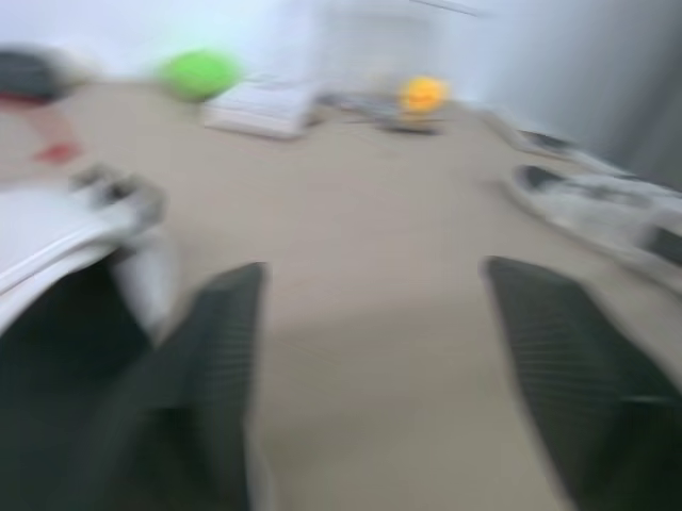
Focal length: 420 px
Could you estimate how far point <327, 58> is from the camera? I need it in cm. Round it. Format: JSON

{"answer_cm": 66}

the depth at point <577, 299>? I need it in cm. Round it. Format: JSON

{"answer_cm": 7}

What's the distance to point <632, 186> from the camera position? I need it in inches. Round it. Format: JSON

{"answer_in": 17}

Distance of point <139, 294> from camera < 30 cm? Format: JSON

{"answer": true}

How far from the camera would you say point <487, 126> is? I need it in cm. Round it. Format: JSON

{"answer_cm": 79}

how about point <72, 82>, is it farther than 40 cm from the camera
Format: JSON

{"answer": true}

